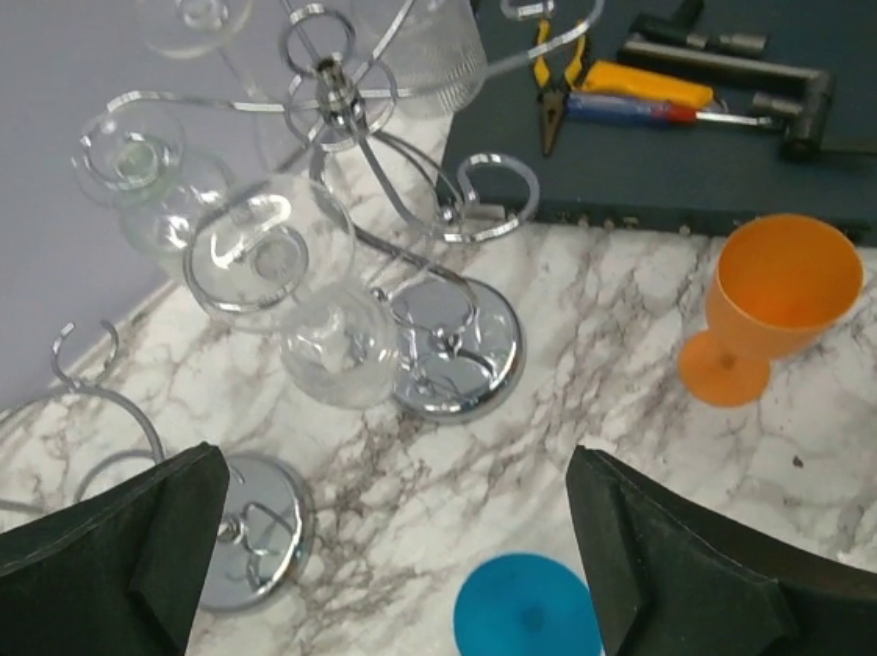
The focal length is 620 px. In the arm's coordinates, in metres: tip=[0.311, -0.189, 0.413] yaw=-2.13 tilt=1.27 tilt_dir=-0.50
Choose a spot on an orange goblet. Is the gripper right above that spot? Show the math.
Orange goblet: pixel (787, 280)
Going straight down, the gripper lands at: (486, 564)
Gap right in the picture ~ 0.217 m
Gap up in the picture ~ 0.192 m
Picture right, in the arm's axes = (cos(yaw), sin(yaw)) = (cos(-2.13), sin(-2.13)) = (-0.531, -0.848)
Picture up, in the arm's axes = (-sin(yaw), cos(yaw)) = (0.848, -0.531)
Move = gap right * picture right + gap up * picture up = 0.217 * (-0.531, -0.848) + 0.192 * (0.848, -0.531) = (0.048, -0.286) m
New position = tip + move = (0.311, -0.189) + (0.048, -0.286) = (0.359, -0.475) m
Distance to move = sqrt(0.048**2 + (-0.286)**2) = 0.290 m
Lined up (within 0.02 m)? 0.290 >= 0.02, so no
